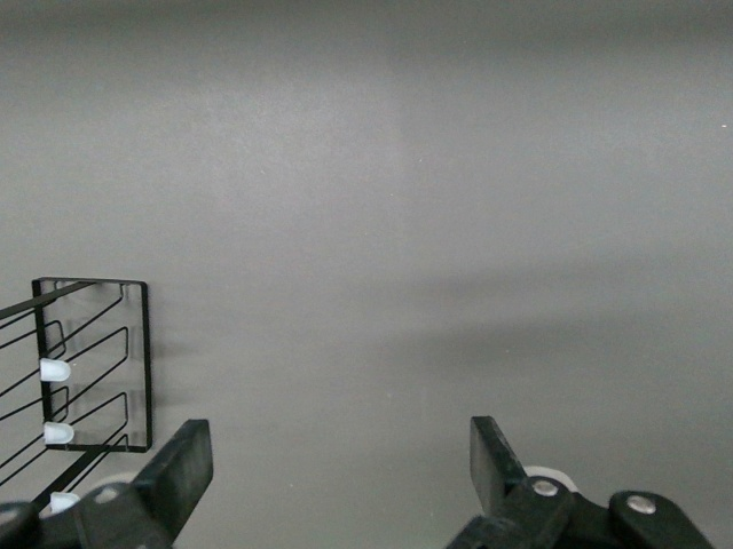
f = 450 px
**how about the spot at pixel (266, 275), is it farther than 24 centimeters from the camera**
yes

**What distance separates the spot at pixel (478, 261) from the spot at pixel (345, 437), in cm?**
approx. 28.1 centimeters

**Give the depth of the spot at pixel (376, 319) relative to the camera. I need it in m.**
approx. 0.544 meters

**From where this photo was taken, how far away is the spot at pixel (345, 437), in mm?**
approx. 572 millimeters

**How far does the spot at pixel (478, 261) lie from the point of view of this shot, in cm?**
approx. 53.1 centimeters

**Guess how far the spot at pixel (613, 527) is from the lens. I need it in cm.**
approx. 9.6 centimeters

